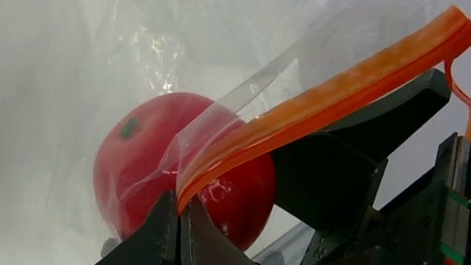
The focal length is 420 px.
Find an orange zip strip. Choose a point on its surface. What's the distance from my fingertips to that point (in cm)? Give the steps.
Where the fingertips would meet: pixel (179, 202), depth ≈ 14.9 cm
Orange zip strip: pixel (451, 33), depth ≈ 12.1 cm
Ahead = object depth - fingertip depth = 12.1 - 14.9 = -2.8 cm
Right of the fingertips ≈ 8.0 cm
Down from the fingertips ≈ -5.3 cm
Straight-line distance = √(ahead² + right² + down²) = √((-2.8)² + 8.0² + (-5.3)²) = 10.0 cm
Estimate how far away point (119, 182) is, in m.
0.166
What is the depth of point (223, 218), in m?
0.169
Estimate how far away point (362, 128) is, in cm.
17.7
